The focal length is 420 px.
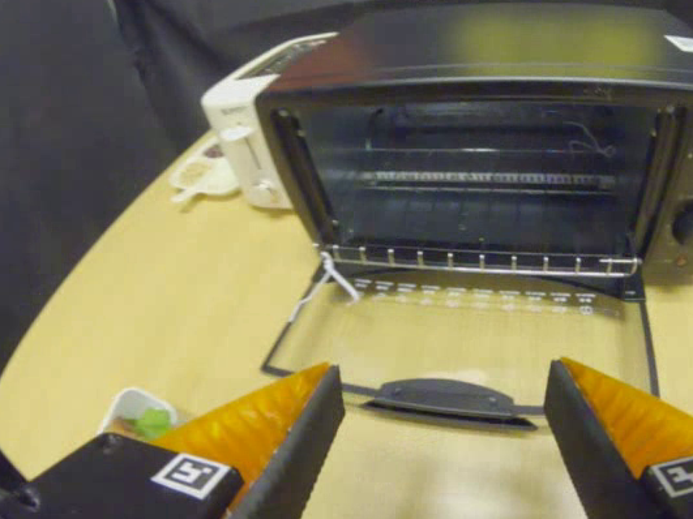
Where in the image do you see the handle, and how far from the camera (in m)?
[448,399], 0.263 m

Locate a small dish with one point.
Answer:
(133, 407)

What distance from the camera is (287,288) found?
403 millimetres

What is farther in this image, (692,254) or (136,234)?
(136,234)

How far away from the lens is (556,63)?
0.189m

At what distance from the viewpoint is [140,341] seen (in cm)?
39.3

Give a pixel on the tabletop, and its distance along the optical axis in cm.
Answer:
[450,514], 21.1 cm

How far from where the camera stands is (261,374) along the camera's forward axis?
0.335 metres

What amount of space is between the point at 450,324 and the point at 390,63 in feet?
0.741

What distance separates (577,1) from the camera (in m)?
0.451

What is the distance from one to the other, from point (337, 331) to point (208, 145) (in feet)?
1.502

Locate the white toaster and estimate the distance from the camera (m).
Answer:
(242, 123), 0.383 m

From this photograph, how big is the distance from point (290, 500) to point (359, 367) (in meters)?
0.228

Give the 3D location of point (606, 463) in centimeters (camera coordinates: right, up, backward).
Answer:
(5.6, -6.0, -7.5)

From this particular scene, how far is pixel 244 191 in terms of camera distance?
1.547ft

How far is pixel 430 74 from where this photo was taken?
20.9 centimetres

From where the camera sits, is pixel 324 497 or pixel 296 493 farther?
pixel 324 497

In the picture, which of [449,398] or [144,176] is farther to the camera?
[144,176]

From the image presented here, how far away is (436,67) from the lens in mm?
216

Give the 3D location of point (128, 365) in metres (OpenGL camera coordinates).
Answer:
(-0.227, -0.128, -0.370)

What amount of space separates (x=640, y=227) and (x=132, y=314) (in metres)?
0.492

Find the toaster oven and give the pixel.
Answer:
(516,149)
